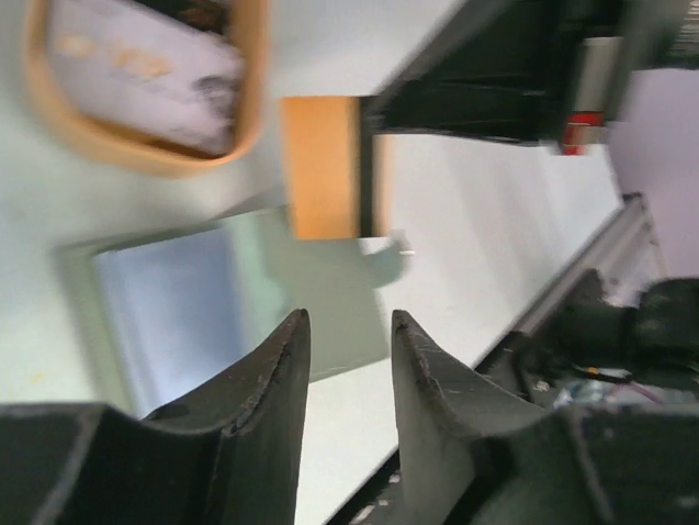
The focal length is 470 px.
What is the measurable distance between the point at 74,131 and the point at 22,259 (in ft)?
0.212

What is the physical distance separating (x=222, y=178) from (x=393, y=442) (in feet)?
0.707

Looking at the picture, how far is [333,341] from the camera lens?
0.918 feet

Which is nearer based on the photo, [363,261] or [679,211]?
[363,261]

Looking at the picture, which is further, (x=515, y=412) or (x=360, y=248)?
(x=360, y=248)

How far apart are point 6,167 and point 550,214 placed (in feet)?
1.557

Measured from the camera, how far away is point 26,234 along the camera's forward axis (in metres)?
0.212

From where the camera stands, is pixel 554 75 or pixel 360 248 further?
pixel 360 248

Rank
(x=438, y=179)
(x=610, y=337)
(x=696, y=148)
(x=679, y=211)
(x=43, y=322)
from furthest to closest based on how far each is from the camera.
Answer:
(x=679, y=211)
(x=696, y=148)
(x=610, y=337)
(x=438, y=179)
(x=43, y=322)

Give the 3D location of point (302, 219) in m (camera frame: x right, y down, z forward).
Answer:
(-0.026, -0.024, 0.266)

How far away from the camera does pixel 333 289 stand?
281mm

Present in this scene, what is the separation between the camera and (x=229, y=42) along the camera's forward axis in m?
0.270

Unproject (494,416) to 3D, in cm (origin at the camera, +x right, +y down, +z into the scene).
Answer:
(2.1, 2.3, 6.9)

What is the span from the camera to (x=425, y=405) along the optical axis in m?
0.078

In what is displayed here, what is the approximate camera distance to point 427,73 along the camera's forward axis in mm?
200

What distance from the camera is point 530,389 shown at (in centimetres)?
43.3

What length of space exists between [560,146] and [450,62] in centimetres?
5.8

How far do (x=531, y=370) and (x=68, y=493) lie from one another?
18.01 inches

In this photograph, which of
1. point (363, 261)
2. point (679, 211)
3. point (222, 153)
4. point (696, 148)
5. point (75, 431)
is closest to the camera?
point (75, 431)

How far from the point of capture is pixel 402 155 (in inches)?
14.59

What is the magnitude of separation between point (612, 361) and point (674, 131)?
37.5 centimetres

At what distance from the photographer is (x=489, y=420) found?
0.067 m

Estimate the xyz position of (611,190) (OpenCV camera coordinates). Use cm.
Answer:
(34.6, -9.5, 61.4)
